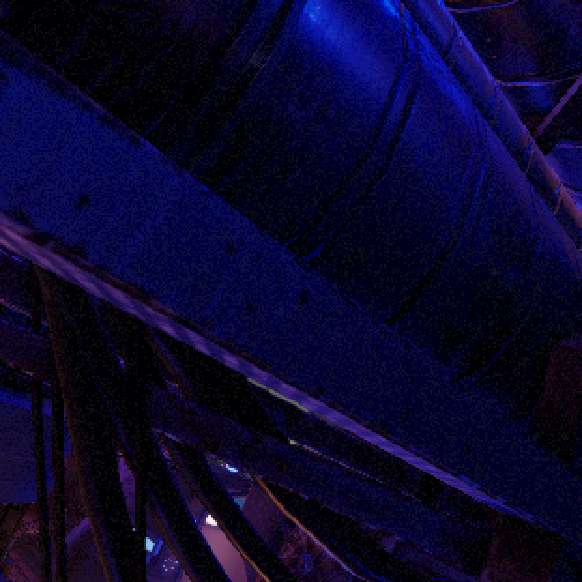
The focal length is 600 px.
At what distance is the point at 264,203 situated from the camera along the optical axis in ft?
4.83

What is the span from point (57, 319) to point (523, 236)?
1596mm

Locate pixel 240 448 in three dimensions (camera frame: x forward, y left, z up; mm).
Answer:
(2010, 177, -516)

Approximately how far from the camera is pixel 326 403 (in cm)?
112

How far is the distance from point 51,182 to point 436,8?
2.77 m

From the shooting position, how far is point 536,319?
230 cm

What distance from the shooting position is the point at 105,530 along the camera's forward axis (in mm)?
1912

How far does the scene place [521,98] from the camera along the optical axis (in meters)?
4.27

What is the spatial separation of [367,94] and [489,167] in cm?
65

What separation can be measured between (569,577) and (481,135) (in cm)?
145

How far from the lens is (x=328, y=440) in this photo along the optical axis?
410cm

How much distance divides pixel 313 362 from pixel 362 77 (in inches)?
31.9

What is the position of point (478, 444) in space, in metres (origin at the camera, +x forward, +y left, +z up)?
(1.51, -0.44, -0.36)

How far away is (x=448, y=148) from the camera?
1.81 metres

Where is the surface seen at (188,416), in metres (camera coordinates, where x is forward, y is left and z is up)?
(2.02, 0.35, -0.42)

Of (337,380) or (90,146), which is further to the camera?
(337,380)

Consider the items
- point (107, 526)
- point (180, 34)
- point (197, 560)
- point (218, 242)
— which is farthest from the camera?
point (197, 560)

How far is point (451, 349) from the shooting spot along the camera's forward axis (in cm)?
212

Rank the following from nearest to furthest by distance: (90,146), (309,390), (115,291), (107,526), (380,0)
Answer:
(90,146) < (115,291) < (309,390) < (380,0) < (107,526)

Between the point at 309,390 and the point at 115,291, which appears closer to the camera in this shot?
the point at 115,291

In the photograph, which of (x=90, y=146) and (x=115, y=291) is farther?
(x=115, y=291)

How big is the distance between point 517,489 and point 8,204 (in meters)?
1.49

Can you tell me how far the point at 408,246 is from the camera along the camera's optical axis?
70.4 inches
